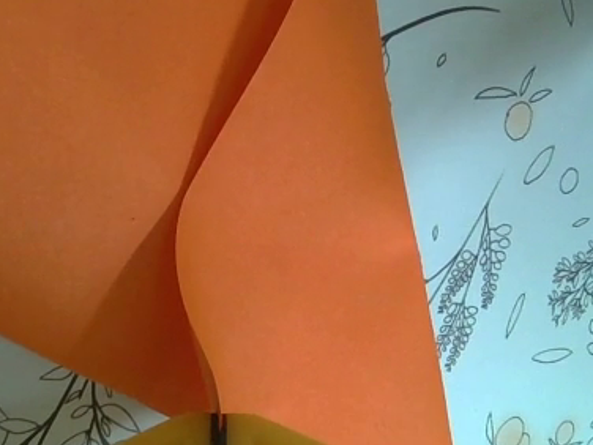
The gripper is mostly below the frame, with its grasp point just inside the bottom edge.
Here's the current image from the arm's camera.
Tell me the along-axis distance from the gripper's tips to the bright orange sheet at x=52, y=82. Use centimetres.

2 centimetres

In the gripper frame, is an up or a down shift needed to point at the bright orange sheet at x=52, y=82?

up

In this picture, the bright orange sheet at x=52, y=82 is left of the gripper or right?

left

